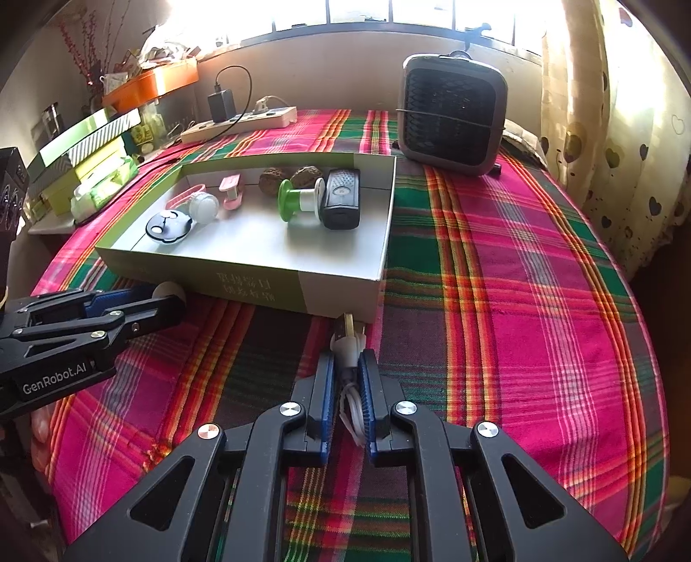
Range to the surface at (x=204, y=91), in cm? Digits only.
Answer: 49.0
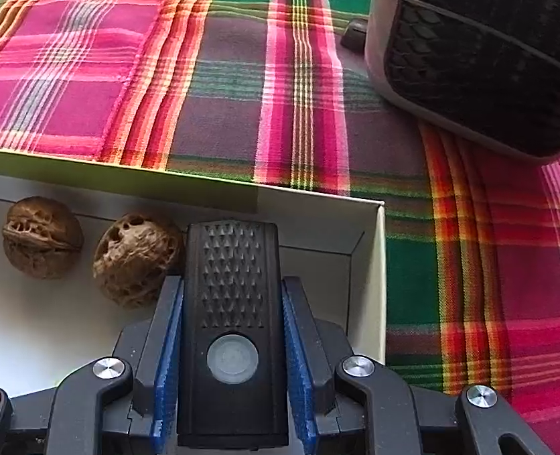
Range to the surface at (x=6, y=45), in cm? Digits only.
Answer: 19.4
